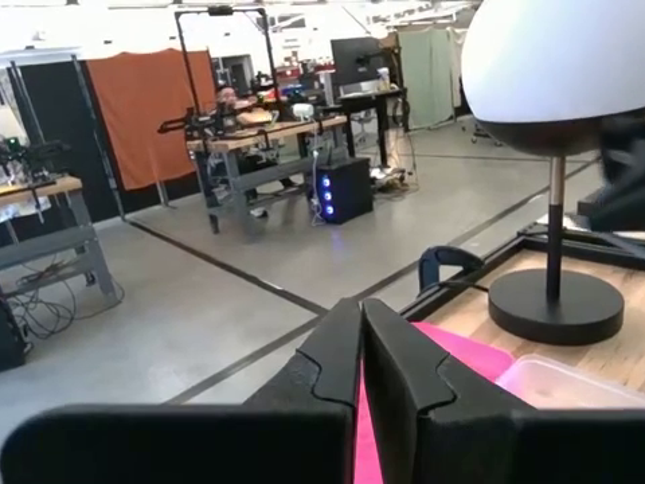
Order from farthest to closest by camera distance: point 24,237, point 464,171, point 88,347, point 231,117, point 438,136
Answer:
1. point 438,136
2. point 464,171
3. point 231,117
4. point 24,237
5. point 88,347

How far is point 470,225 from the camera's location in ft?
10.923

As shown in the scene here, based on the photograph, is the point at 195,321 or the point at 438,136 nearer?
the point at 195,321

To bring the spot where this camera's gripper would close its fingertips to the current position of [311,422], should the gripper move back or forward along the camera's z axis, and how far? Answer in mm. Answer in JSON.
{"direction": "back", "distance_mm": 74}

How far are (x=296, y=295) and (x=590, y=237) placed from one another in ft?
6.752

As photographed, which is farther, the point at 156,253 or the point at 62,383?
the point at 156,253

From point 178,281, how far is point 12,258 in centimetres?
99.6

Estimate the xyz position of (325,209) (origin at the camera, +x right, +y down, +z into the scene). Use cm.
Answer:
(3.1, -28.8, 382.4)

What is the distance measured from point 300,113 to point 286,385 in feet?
12.578

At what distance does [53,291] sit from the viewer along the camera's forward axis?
315.4cm

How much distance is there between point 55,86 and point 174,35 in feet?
4.031

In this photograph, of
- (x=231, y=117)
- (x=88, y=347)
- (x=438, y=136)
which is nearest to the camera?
(x=88, y=347)

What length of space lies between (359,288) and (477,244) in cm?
95.5

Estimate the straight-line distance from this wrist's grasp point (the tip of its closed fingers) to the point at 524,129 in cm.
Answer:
40.2

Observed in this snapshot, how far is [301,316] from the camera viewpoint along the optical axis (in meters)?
2.401

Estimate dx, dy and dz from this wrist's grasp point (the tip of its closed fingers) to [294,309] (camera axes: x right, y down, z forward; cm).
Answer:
(-16.7, 36.6, 237.0)

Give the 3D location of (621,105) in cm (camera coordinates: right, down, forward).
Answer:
(27.8, -12.7, 40.0)

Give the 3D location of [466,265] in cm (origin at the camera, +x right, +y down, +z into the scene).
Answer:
(22.5, 3.7, 67.6)

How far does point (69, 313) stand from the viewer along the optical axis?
286.1cm

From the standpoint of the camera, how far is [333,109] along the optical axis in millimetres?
4043

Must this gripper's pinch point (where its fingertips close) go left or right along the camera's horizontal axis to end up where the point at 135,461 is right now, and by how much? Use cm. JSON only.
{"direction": "left", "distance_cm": 2.6}

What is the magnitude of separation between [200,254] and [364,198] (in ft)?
4.964

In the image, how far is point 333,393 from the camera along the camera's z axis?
6.2 centimetres

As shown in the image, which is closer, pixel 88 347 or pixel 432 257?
pixel 432 257

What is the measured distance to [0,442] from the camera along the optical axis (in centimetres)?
176.5

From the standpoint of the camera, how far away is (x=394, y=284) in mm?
2598

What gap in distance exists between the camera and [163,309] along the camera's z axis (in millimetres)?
2736
